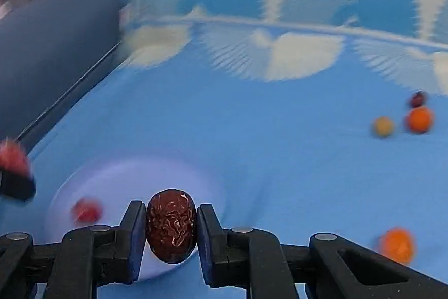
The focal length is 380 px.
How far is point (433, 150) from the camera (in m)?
0.40
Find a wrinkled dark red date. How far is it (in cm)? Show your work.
Pixel: (170, 225)
Opposite edges: (171, 188), (171, 263)
Size in pixels = 263 - 188 = 75 px
Physical size: about 2.7 cm
Distance from the camera = focal length * physical size / size in pixels = 380 * 2.7 / 75 = 13.7 cm
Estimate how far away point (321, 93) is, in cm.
54.1
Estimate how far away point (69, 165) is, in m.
0.51
